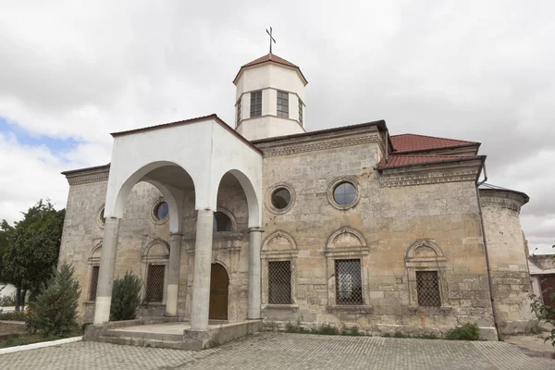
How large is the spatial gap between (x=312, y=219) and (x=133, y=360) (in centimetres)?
667

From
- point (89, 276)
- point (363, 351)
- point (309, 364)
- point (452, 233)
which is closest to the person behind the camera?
point (309, 364)

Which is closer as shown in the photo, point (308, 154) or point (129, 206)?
point (308, 154)

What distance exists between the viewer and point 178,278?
534 inches

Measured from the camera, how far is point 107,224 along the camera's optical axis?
11.4m

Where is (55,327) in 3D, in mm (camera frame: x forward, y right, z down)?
(10641, -6328, 4065)

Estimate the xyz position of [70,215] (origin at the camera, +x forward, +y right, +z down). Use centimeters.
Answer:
(1673, -925, 139)

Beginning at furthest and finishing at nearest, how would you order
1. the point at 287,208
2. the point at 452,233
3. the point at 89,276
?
the point at 89,276, the point at 287,208, the point at 452,233

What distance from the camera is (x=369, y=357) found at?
817 centimetres

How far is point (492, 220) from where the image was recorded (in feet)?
43.3

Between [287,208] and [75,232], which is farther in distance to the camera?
[75,232]

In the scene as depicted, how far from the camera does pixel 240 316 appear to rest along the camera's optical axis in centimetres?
1240

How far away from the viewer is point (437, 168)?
37.2ft

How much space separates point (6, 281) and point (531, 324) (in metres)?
21.7

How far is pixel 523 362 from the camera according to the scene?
7852 millimetres

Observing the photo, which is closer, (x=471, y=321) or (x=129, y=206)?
(x=471, y=321)

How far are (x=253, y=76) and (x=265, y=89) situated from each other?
3.20 feet

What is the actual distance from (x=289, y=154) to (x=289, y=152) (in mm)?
67

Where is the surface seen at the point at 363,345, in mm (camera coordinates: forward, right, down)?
(9500, 2173, 4076)

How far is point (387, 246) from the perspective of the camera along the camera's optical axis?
11344 mm

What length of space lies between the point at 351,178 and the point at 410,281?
3.63 m

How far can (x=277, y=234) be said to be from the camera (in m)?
12.7

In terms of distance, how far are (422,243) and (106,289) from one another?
9301mm
